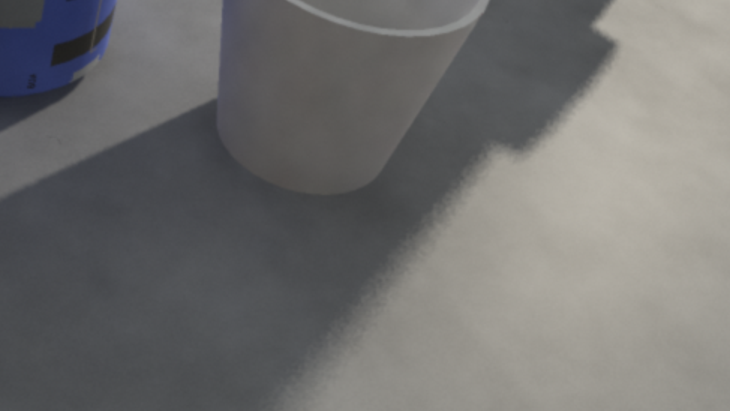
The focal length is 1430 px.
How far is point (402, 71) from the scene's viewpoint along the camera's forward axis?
1.450ft

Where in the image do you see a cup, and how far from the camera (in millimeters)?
[320,68], 438 millimeters

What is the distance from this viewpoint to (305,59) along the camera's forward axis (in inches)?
17.21

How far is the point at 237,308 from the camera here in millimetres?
438

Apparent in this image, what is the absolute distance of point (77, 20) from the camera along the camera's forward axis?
465mm

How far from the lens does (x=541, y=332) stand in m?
0.47

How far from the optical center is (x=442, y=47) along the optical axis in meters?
0.44
